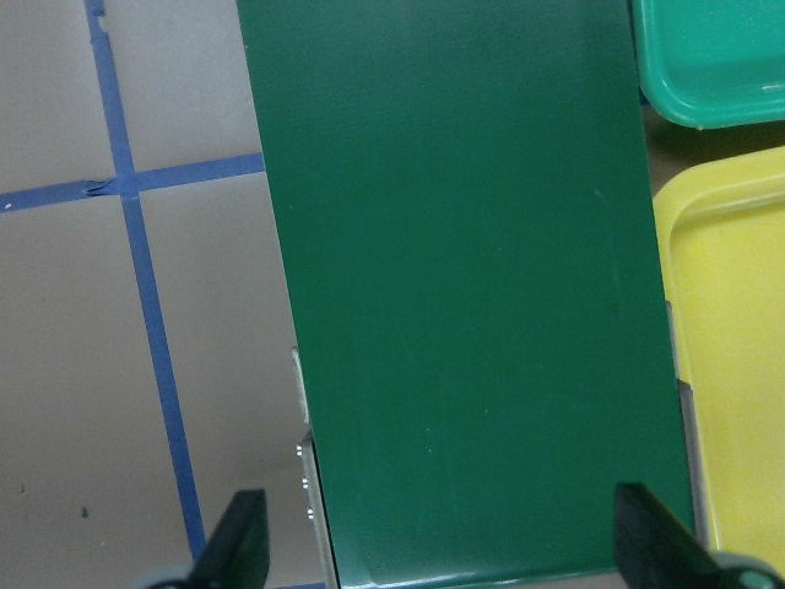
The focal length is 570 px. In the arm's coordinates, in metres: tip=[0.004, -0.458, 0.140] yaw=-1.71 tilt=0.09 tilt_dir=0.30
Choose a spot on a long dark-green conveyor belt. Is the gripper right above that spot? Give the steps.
Long dark-green conveyor belt: at (454, 141)
Where the gripper would land: (431, 428)
Offset right in the picture ≈ 0.011 m
Offset up in the picture ≈ 0.116 m
Picture right, in the arm's axes = (cos(yaw), sin(yaw)) = (cos(-1.71), sin(-1.71)) = (-0.139, -0.990)
Picture up, in the arm's axes = (-sin(yaw), cos(yaw)) = (0.990, -0.139)
Move = offset right * picture right + offset up * picture up = 0.011 * (-0.139, -0.990) + 0.116 * (0.990, -0.139) = (0.113, -0.027) m
Target = tip + move = (0.004, -0.458) + (0.113, -0.027) = (0.117, -0.485) m
Distance to move = sqrt(0.113^2 + (-0.027)^2) = 0.116 m
Lined up (within 0.02 m)? 0.116 >= 0.02, so no
